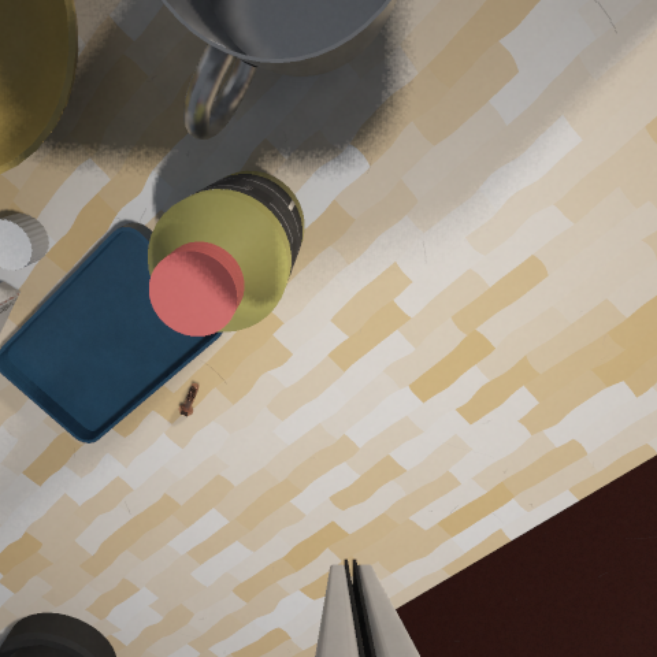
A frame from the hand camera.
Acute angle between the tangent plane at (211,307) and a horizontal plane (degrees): 0 degrees
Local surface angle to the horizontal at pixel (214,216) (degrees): 56 degrees
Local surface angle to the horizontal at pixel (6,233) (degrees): 0 degrees
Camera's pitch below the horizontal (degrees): 68 degrees
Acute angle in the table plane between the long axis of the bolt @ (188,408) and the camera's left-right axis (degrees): 66 degrees
